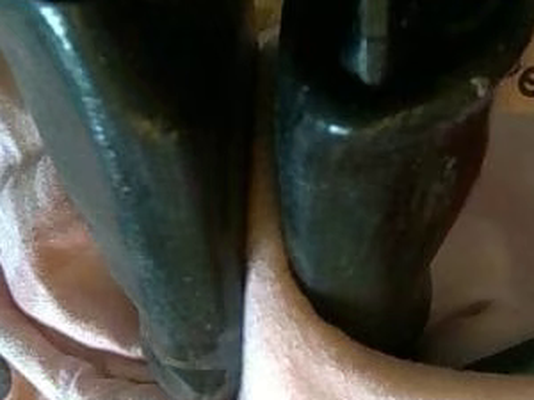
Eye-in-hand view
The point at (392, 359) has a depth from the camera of 0.063 m.
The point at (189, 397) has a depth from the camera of 0.091 m.
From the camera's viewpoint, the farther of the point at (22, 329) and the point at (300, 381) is the point at (22, 329).
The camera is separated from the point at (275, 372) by 0.066 m.
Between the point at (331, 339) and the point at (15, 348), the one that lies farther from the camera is the point at (15, 348).
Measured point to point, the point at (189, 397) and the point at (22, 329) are 0.044 m apart.
